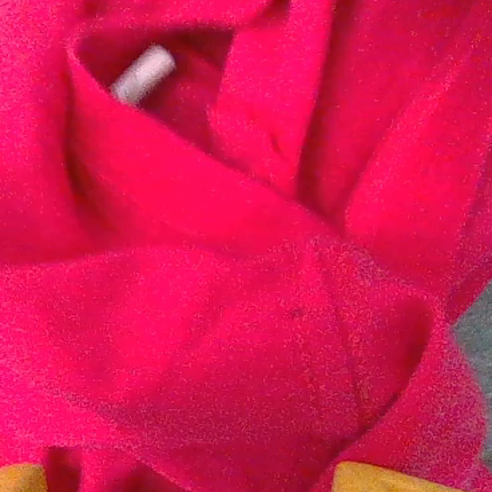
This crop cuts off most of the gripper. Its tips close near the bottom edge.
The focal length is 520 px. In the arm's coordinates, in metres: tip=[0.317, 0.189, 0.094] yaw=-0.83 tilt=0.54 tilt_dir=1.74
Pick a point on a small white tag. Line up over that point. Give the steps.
Small white tag: at (143, 74)
Spot straight below the gripper: (235, 437)
Offset right in the image ≈ -0.034 m
Offset up in the image ≈ 0.083 m
Image right, in the arm's axes = (cos(yaw), sin(yaw)) = (cos(-0.83), sin(-0.83)) = (0.675, -0.738)
Image up, in the arm's axes = (-sin(yaw), cos(yaw)) = (0.738, 0.675)
Move = offset right × image right + offset up × image up = -0.034 × (0.675, -0.738) + 0.083 × (0.738, 0.675) = (0.038, 0.081) m
Target = tip + move = (0.317, 0.189) + (0.038, 0.081) = (0.355, 0.270) m
Length of the move = √(0.038² + 0.081²) = 0.089 m
Lined up to begin with (within 0.02 m)? 0.089 ≥ 0.02, so no
